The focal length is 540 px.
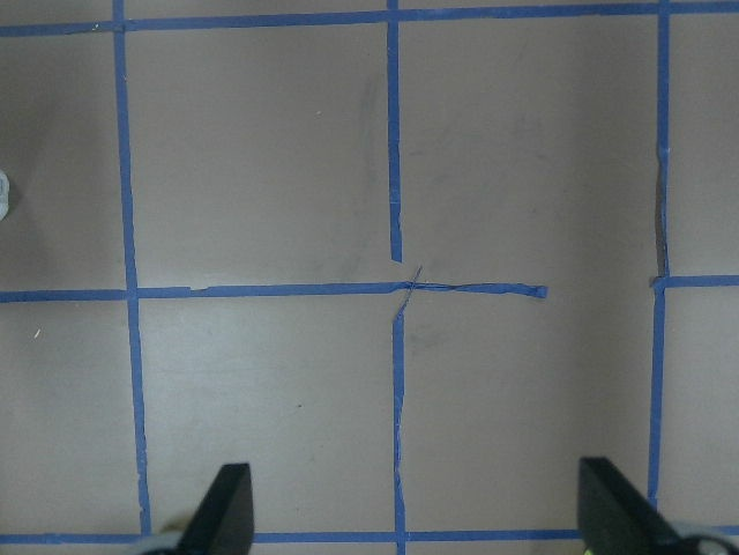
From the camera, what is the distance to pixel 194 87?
1.568 ft

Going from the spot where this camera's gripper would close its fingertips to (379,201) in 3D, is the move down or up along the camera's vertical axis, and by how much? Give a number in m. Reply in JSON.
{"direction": "up", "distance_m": 0.128}

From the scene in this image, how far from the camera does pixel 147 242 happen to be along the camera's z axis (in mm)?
490

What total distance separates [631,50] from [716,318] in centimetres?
25.3

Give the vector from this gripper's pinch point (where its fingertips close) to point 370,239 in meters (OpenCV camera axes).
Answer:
(-0.013, -0.094, 0.326)

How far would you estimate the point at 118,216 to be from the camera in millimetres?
488

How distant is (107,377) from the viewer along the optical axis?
0.501 meters

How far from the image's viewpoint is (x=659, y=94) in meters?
0.472

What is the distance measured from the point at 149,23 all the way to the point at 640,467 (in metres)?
0.603

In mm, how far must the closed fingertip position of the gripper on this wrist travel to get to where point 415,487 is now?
372

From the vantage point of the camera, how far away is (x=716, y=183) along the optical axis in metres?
0.477

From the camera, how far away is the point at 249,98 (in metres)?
0.478

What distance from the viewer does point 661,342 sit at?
0.490 m

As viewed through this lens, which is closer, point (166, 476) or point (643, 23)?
point (643, 23)

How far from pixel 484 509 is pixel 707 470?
21.1 cm

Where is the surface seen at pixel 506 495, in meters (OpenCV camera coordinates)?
(0.127, 0.203, 0.504)

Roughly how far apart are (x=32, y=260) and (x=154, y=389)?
162 millimetres

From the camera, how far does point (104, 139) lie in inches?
19.01

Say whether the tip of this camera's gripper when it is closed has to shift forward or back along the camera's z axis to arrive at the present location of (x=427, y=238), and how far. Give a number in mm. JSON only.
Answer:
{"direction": "forward", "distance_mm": 325}

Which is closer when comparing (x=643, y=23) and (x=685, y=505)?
(x=643, y=23)

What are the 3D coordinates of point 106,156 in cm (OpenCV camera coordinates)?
(-23.9, -11.1, 48.4)

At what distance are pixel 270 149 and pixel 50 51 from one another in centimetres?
21.6

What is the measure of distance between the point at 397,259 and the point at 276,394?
16.9 cm

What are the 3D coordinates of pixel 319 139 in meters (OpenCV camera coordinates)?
(-0.046, -0.125, 0.480)

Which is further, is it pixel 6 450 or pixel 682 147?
pixel 6 450
